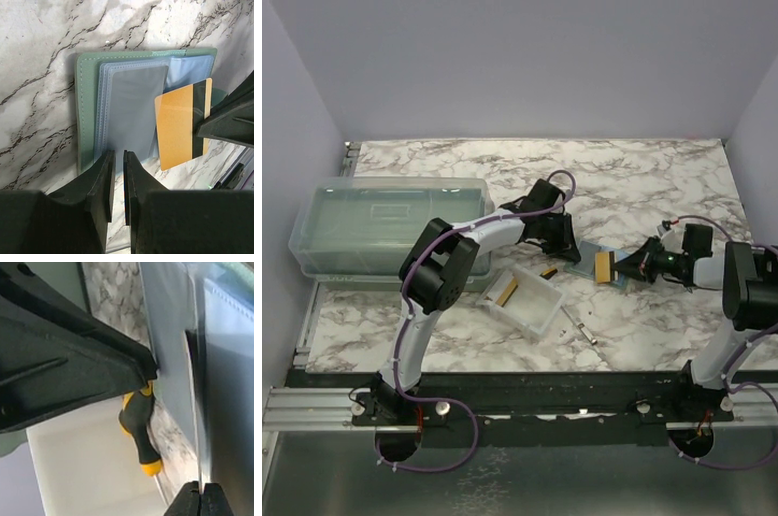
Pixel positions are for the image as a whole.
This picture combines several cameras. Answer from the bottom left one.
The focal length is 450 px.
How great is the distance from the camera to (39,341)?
8.52 inches

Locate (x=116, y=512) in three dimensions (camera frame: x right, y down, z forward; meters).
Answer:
(-0.007, 0.083, 0.302)

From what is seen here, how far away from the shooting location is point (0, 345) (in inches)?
8.82

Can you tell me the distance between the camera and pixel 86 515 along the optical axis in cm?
29.8

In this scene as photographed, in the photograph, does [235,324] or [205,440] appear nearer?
[235,324]

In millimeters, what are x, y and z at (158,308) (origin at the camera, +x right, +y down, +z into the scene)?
(14, -34, 194)

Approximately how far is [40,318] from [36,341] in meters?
0.010

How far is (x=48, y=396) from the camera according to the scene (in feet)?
0.756

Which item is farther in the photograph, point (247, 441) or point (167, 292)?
point (167, 292)

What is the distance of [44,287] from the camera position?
0.792ft

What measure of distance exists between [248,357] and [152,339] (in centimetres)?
9.6

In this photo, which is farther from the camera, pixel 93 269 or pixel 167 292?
pixel 93 269

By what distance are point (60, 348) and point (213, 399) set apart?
0.083 meters

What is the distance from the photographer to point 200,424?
0.565ft

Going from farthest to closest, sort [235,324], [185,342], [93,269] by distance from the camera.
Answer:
[93,269]
[185,342]
[235,324]

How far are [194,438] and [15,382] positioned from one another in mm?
95

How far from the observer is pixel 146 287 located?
0.204 metres

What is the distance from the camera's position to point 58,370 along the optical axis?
0.724 feet

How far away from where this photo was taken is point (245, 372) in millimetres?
131

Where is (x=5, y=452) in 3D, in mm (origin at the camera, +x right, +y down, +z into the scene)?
(-107, 58, 429)

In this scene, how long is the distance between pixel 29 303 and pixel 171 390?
0.082m

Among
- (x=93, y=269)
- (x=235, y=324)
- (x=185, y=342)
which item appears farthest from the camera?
(x=93, y=269)

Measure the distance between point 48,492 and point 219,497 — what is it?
207 millimetres
